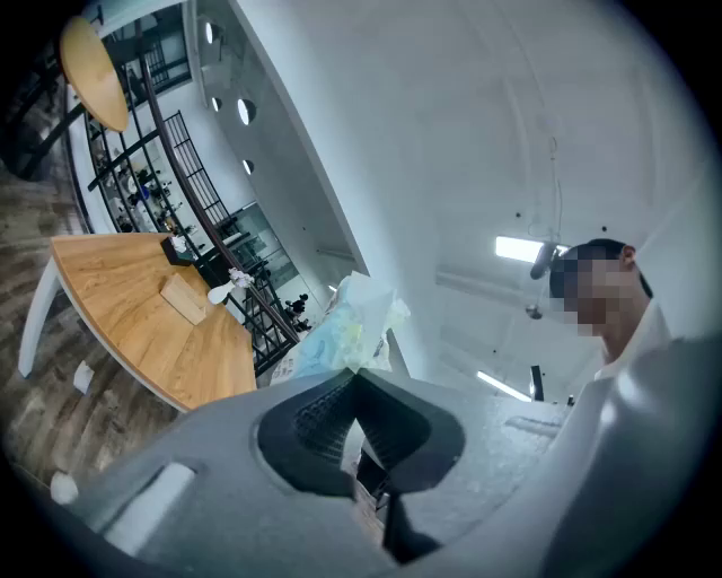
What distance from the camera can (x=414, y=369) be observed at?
145.29 inches

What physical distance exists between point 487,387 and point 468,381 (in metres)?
0.586

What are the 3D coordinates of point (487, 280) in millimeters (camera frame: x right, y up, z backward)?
(2130, 113, -2404)

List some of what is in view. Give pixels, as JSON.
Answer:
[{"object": "packet", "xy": [352, 318]}]

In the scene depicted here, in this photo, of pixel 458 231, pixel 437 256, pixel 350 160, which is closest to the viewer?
pixel 350 160

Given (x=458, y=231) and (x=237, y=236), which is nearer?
(x=458, y=231)

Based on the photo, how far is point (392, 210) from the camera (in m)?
2.157

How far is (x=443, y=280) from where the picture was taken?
303.7 centimetres

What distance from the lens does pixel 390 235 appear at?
2.249 m

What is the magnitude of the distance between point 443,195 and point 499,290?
171.4 cm

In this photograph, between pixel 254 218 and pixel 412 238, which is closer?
pixel 412 238

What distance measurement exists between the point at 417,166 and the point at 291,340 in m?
2.963

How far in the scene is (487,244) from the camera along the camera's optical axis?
2129mm

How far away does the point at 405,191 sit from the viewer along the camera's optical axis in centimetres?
219.3

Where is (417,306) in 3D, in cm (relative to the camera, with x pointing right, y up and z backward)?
(110.7, -35.1, -302.9)

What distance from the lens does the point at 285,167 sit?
4729 millimetres

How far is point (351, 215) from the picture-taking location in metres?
1.836

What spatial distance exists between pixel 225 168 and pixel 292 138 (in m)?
3.156
